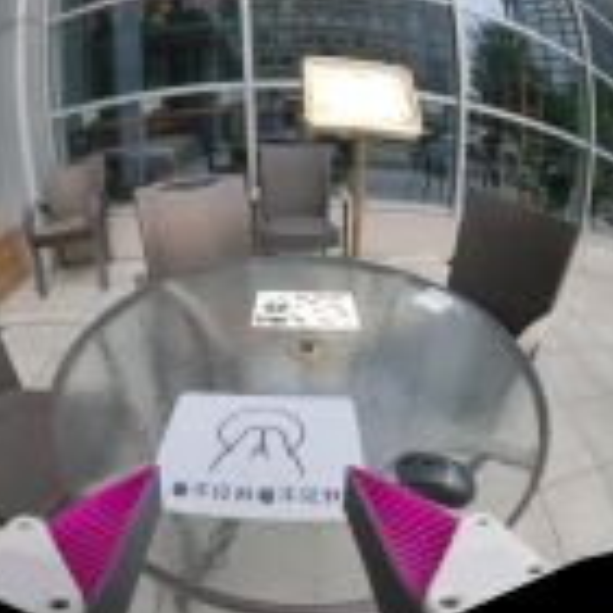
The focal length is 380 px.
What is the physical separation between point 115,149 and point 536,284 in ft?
11.13

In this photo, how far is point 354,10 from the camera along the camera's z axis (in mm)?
2386

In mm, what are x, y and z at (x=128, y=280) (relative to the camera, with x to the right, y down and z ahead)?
(-1378, -217, 2737)

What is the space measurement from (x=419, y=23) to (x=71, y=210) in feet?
11.14

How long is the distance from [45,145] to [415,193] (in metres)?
3.36

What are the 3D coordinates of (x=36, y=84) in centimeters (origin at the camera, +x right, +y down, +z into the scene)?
(-215.8, -195.8, 217.8)

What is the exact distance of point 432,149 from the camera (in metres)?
3.14

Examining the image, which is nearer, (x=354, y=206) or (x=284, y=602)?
(x=284, y=602)

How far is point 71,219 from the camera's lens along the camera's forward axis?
2.67 m

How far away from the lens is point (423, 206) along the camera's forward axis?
130.43 inches

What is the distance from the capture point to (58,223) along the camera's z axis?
8.305 ft

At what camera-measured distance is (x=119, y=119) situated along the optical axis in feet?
9.26

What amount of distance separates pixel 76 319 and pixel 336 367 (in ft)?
2.42

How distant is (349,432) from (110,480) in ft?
1.08

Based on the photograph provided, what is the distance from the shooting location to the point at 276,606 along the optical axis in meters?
0.29

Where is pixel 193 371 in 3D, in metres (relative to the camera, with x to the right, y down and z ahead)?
(-0.188, 0.109, 0.613)

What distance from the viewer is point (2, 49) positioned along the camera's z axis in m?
1.81

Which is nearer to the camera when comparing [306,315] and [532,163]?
[306,315]

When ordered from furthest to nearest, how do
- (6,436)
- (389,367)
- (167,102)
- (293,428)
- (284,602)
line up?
(167,102)
(6,436)
(389,367)
(293,428)
(284,602)

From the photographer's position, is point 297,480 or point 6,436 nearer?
point 297,480

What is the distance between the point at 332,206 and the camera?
3.18 meters

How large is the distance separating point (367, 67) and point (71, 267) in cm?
300.0

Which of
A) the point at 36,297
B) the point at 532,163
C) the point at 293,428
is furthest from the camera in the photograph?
the point at 532,163
